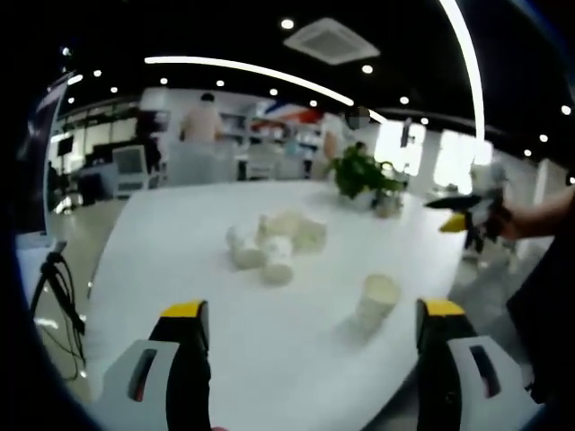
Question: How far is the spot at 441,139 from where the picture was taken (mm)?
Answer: 3839

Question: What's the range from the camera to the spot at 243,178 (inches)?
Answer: 113

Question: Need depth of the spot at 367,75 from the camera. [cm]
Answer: 306

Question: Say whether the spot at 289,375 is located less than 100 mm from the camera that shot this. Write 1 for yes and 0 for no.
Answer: 0

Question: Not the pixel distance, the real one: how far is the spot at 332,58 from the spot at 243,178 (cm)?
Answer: 237

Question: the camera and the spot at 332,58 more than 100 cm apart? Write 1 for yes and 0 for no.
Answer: 1

